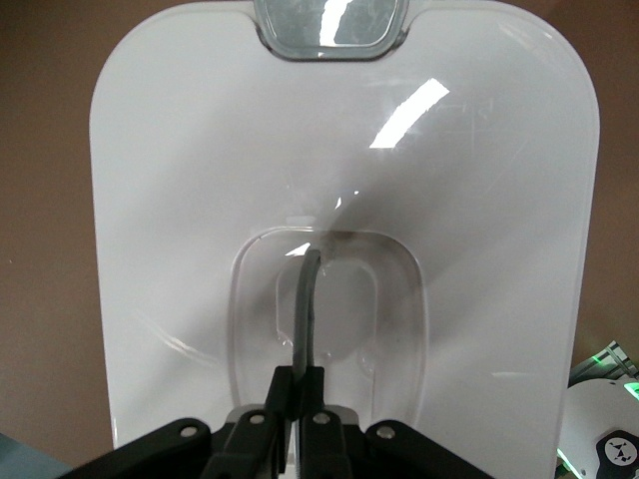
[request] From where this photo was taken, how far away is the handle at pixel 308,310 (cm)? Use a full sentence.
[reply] Looking through the camera, the handle at pixel 308,310 is about 17.0 cm away.
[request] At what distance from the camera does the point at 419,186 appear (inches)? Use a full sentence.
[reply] The point at 419,186 is at a depth of 6.9 in.
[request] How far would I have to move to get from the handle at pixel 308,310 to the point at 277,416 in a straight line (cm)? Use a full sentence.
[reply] Between the handle at pixel 308,310 and the point at 277,416, the distance is 5.5 cm.
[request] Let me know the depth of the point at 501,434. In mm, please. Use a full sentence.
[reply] The point at 501,434 appears at a camera distance of 193 mm.
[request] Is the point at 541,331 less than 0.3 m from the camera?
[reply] Yes
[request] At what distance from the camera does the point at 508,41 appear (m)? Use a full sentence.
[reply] The distance between the lens and the point at 508,41 is 0.161 m.
